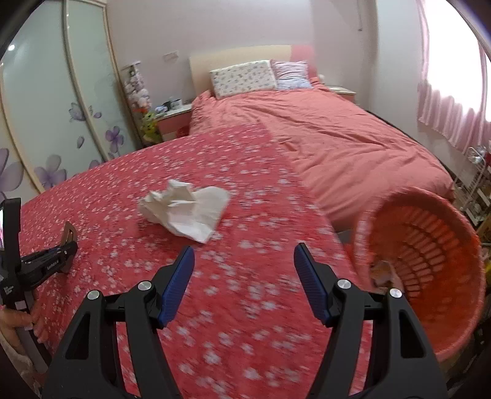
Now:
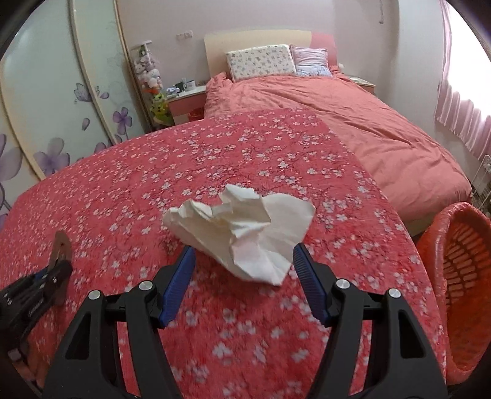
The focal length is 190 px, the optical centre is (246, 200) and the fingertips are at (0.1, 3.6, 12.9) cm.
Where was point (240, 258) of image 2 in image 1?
[174, 221]
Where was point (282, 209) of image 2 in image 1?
[210, 196]
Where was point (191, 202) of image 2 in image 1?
[151, 192]
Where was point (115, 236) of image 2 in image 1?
[108, 223]
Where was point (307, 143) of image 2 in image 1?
[248, 151]
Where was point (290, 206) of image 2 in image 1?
[215, 193]
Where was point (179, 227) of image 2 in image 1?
[145, 209]
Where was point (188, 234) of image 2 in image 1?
[150, 212]
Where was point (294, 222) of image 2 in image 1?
[217, 204]
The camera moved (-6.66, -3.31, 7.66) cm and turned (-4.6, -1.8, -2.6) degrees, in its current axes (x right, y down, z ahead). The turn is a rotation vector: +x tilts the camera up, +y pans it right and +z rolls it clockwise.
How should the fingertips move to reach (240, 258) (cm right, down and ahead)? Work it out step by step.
Same point in image 1: (174, 221)
Lens distortion: too large to triangulate
Estimated depth ≈ 11.6 cm
Right of the camera ≈ -0.4 cm
Down from the camera ≈ 3.7 cm
Offset = (right, down, depth) - fingertips = (-0.4, 3.7, 11.6) - (0.1, 3.6, 12.9) = (-0.5, 0.1, -1.3) cm
Would the fingertips close on that exact spot? yes
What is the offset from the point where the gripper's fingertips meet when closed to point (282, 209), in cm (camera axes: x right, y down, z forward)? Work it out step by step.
Same point in image 1: (210, 196)
Lens distortion: small
Without the rotation = (210, 196) rotated by (4.6, 1.8, 2.6) degrees = (217, 179)
Disparity in x = 217 - 282 = -65 px
Pixels from centre = 217 - 246 = -29 px
Depth = (focal length * move right - pixels from centre * move ahead) / disparity = (190 * (-6.66) - (-29) * 7.66) / (-65) = (-1265.4 - (-222.14)) / (-65) = -1043.26 / (-65) = 16.1 cm
Right of the camera = (x - centre x) * depth / focal length = (282 - 246) * 16.1 / 190 = 3.1 cm
Down from the camera = (y - centre y) * depth / focal length = (209 - 200) * 16.1 / 190 = 0.8 cm
Offset = (right, down, depth) - fingertips = (3.1, 0.8, 16.1) - (0.1, 3.6, 12.9) = (3.0, -2.8, 3.2) cm
Would the fingertips close on that exact spot? no
